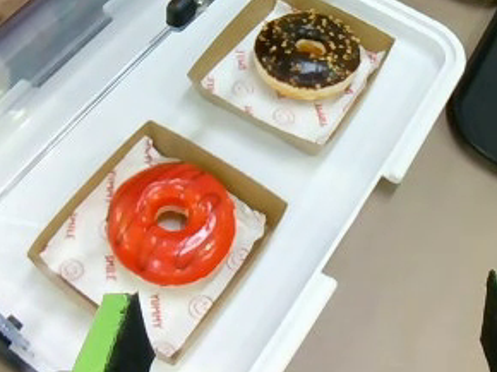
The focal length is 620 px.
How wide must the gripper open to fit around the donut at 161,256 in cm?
8.9 cm
